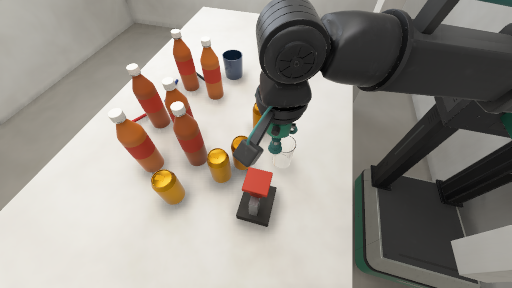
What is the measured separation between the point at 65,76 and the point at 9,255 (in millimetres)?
2256

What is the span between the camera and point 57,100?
189.5 cm

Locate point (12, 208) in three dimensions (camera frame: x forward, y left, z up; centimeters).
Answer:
(59.6, 69.8, -18.5)

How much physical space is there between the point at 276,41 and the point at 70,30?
284.4cm

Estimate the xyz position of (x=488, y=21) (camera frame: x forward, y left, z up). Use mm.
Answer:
(1274, -1424, 750)

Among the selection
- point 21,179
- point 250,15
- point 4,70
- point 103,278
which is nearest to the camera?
point 103,278

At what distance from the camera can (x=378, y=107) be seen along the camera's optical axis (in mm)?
1864

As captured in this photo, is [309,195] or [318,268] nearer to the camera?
[318,268]

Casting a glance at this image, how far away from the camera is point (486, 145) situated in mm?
1108

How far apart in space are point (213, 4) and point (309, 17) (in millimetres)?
2657

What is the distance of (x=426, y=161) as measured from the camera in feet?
5.041

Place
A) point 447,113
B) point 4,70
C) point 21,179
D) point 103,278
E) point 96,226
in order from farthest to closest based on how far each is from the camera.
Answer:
point 4,70 > point 21,179 > point 447,113 > point 96,226 > point 103,278

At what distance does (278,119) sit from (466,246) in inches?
23.84

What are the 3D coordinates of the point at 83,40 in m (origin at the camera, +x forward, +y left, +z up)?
(2.203, 1.827, 1.096)

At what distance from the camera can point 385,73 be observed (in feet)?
0.686

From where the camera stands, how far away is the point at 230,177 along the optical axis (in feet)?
2.104

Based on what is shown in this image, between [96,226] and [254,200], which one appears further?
[96,226]

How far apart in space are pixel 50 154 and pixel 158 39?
1.700m

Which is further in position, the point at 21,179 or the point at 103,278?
the point at 21,179

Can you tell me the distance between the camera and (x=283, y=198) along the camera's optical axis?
61.8 cm

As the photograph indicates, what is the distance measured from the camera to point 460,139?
50.59 inches

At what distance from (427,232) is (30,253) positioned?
1492mm

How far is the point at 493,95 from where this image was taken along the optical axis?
0.834 feet
